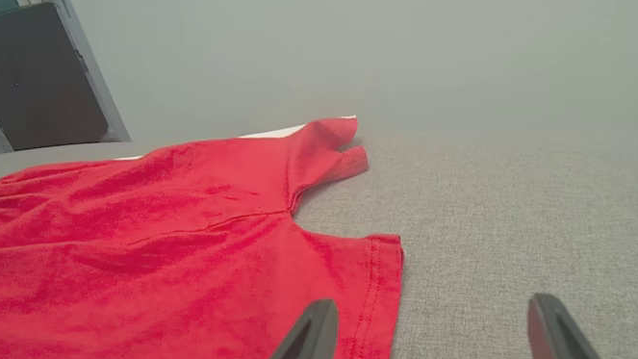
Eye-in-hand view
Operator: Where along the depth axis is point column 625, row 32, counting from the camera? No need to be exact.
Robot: The camera is 63 cm from point column 625, row 32.
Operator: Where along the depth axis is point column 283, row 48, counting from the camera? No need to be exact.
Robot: The camera is 83 cm from point column 283, row 48.
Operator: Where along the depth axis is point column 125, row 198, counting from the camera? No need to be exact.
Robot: The camera is 37 cm from point column 125, row 198.
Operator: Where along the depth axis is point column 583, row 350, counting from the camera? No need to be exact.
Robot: The camera is 8 cm from point column 583, row 350.
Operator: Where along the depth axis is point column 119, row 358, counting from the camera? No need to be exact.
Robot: The camera is 25 cm from point column 119, row 358.
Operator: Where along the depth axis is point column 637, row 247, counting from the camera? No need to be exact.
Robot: The camera is 24 cm from point column 637, row 247.
